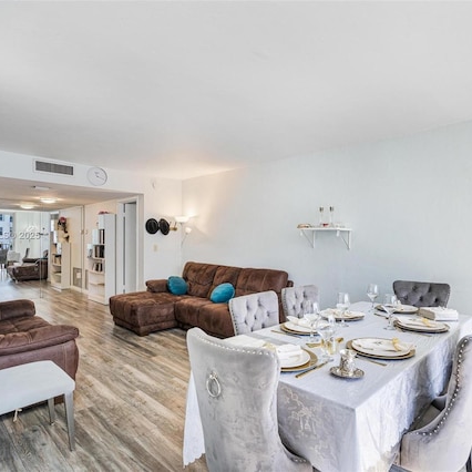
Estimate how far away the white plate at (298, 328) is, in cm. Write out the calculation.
Edge pixels: (280, 324), (310, 332)
Actual size ≈ 20.0 cm
Apparent size = √((310 - 280)² + (332 - 324)²) = 31 px
Focal length ≈ 330 px
Distance = focal length × actual size / apparent size = 330 × 20.0 / 31 = 212.9 cm
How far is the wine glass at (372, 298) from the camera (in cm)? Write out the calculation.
Edge pixels: (377, 284), (371, 310)
Actual size ≈ 20.6 cm
Apparent size = √((377 - 371)² + (310 - 284)²) = 27 px
Distance = focal length × actual size / apparent size = 330 × 20.6 / 27 = 251.8 cm
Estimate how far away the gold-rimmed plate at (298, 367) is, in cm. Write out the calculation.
Edge pixels: (284, 372), (311, 351)
Actual size ≈ 15.9 cm
Apparent size = √((311 - 284)² + (372 - 351)²) = 34 px
Distance = focal length × actual size / apparent size = 330 × 15.9 / 34 = 154.3 cm
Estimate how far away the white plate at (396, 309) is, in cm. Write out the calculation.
Edge pixels: (374, 307), (418, 309)
Actual size ≈ 35.1 cm
Apparent size = √((418 - 374)² + (309 - 307)²) = 44 px
Distance = focal length × actual size / apparent size = 330 × 35.1 / 44 = 263.2 cm
